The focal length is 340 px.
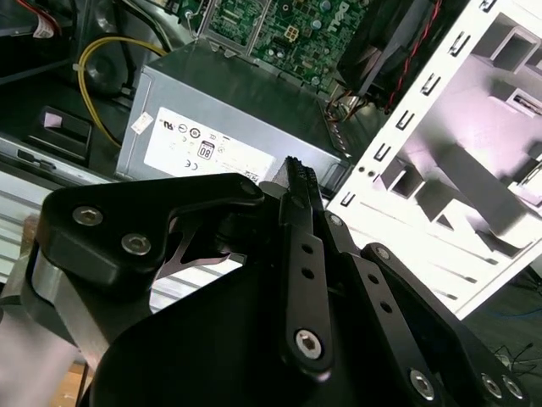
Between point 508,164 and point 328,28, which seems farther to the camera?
point 508,164

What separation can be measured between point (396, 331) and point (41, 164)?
23.4 centimetres

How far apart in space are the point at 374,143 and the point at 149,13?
24.9 cm

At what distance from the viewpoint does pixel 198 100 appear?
202mm

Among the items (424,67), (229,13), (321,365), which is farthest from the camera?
(229,13)

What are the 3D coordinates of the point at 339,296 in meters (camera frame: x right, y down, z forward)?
(0.019, 0.026, 0.093)

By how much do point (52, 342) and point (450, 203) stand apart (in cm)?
48.2

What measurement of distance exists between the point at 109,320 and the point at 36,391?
0.44 meters

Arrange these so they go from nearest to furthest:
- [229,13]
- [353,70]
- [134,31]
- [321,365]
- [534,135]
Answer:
[321,365], [353,70], [229,13], [134,31], [534,135]

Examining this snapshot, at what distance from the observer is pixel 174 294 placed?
514 mm

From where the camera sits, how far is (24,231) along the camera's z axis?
455mm

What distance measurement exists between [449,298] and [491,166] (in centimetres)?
22.7

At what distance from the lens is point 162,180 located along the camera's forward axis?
9.9cm

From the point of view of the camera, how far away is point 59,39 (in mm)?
287

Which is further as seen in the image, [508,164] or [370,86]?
[508,164]

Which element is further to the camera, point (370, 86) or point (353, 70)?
point (353, 70)

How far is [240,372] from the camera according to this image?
61 millimetres

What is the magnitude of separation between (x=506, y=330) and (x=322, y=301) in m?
2.27

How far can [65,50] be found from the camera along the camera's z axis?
0.31 meters

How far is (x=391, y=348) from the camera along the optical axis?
0.07m

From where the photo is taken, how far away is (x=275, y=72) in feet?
1.09

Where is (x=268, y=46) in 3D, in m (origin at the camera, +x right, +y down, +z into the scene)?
(-0.001, -0.146, 0.313)

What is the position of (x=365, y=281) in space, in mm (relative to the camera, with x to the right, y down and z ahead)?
(26, 21, 90)
